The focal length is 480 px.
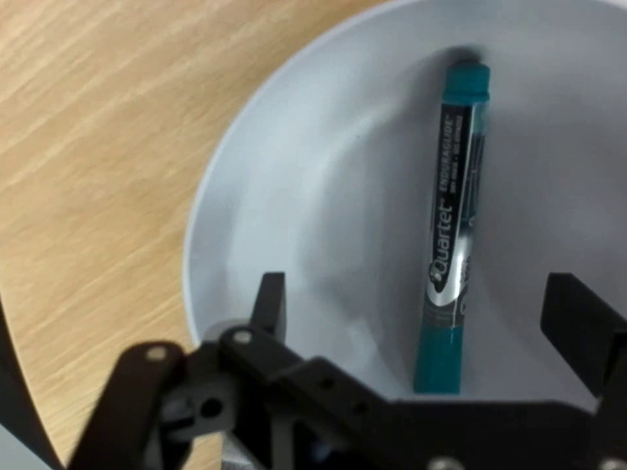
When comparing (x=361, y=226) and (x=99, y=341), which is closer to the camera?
(x=361, y=226)

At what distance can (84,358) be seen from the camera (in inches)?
9.04

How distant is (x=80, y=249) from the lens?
8.15 inches

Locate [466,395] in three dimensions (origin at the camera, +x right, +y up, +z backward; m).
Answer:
(0.066, -0.069, -0.204)

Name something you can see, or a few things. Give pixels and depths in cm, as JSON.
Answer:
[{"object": "marker", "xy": [454, 196], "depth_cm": 17.6}, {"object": "bowl", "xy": [292, 196], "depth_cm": 18.4}]

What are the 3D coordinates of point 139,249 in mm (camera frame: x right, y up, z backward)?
(-74, -6, -207)

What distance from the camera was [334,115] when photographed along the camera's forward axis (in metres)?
0.17

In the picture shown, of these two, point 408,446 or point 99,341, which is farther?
point 99,341

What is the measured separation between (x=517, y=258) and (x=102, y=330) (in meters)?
0.19

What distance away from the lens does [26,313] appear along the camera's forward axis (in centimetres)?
22.0

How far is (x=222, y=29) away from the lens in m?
0.17

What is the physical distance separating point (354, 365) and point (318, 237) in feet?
0.18

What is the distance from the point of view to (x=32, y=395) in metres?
0.24

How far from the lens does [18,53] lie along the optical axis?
0.580ft

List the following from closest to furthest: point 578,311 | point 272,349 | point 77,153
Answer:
point 272,349
point 578,311
point 77,153

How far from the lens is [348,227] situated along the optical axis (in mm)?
194

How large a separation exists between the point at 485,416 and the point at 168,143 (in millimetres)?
150
